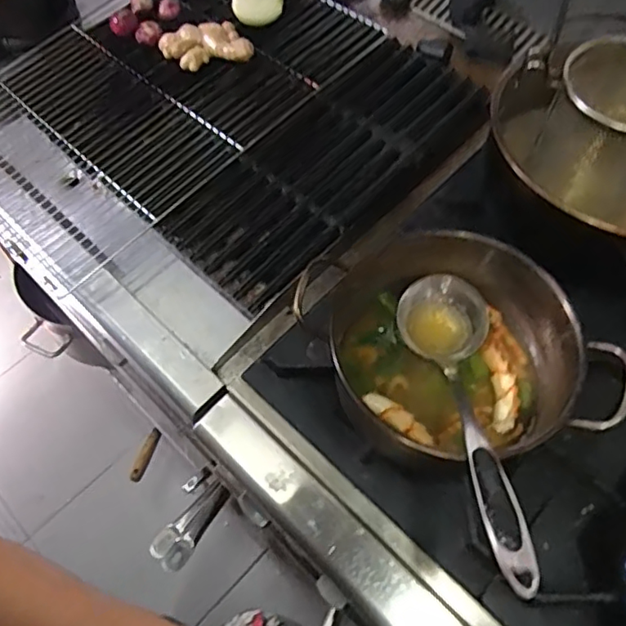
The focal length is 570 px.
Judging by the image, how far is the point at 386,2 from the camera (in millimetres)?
911

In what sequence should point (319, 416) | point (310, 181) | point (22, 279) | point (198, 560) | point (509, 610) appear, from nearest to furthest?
1. point (509, 610)
2. point (319, 416)
3. point (310, 181)
4. point (22, 279)
5. point (198, 560)

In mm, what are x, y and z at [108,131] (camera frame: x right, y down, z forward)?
(-291, -258, 778)

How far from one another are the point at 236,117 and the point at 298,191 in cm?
16.2

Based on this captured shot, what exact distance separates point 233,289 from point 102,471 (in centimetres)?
94.1

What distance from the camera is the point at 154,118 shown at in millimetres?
780

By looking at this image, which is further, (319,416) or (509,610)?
(319,416)

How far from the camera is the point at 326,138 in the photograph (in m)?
0.757

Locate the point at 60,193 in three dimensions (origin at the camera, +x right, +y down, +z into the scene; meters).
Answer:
(-0.351, -0.166, 0.761)

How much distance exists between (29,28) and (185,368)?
887 mm

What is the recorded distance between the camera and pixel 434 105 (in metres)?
0.778

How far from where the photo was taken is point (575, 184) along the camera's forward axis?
666 mm

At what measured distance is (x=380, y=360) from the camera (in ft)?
1.960

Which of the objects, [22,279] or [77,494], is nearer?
[22,279]

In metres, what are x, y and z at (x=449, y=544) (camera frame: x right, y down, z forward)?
(0.125, 0.214, 0.555)

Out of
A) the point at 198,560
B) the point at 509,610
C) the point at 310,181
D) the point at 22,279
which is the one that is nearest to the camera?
the point at 509,610

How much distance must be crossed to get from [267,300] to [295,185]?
0.536 feet

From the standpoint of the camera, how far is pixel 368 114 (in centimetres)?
76.9

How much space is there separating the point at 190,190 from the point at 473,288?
14.81 inches

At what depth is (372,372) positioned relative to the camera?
594 millimetres

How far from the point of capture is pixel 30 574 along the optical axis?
0.370m

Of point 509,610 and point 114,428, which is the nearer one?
point 509,610

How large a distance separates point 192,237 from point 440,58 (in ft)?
1.481
